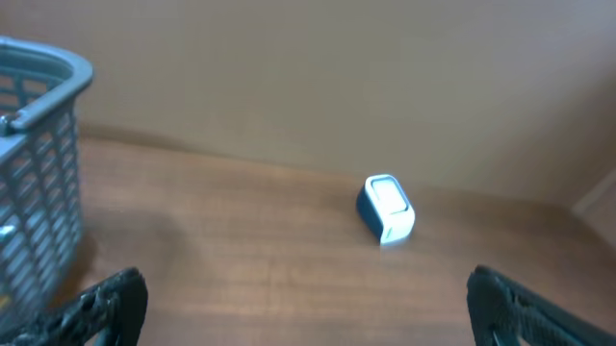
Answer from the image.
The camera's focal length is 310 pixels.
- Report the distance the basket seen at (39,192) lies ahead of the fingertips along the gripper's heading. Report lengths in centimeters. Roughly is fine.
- 19 cm
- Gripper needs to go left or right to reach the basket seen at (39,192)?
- Left
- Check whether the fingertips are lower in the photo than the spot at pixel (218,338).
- No
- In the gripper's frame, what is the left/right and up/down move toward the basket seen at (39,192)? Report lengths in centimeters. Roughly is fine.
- Left 26 cm / down 8 cm
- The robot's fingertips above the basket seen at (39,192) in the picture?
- No
